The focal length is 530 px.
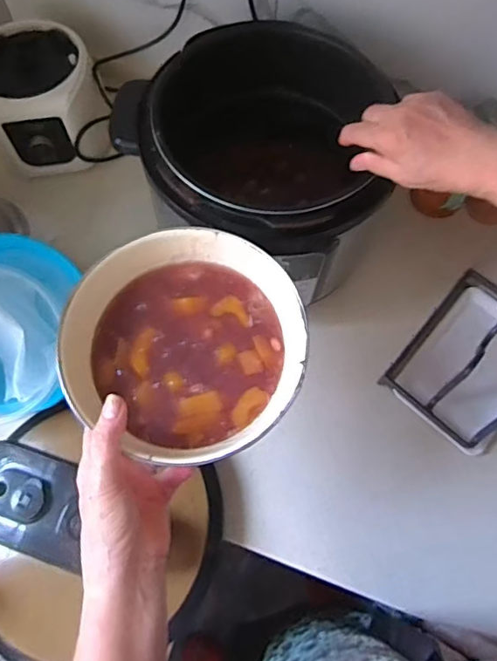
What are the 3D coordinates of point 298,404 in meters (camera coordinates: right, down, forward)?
(0.062, 0.086, 0.688)

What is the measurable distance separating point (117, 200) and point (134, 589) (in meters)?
0.578

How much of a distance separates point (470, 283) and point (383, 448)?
0.915 ft

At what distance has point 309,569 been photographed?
65.6 cm

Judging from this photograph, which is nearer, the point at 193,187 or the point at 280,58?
the point at 193,187

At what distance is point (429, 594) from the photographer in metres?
0.654

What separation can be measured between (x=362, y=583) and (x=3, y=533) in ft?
1.307

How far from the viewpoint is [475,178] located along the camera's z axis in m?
0.398

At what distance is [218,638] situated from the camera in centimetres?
131.8

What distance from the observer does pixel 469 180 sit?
1.319 ft

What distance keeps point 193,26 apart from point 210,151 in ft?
0.758

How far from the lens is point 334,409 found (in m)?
0.696

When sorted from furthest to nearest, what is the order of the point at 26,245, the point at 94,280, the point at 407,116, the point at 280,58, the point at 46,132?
the point at 46,132, the point at 26,245, the point at 280,58, the point at 94,280, the point at 407,116

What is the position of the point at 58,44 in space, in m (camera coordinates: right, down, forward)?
(-0.284, -0.429, 0.729)

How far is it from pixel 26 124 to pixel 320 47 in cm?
42.2

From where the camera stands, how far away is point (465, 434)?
688 millimetres

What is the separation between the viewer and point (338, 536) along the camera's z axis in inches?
26.25

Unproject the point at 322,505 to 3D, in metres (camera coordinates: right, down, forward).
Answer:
(0.088, 0.202, 0.674)

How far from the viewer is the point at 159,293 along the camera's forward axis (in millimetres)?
496

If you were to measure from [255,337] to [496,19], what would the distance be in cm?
50.3

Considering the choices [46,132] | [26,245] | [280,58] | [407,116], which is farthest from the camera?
[46,132]

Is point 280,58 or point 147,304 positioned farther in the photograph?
point 280,58

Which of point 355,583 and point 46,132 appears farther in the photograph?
point 46,132
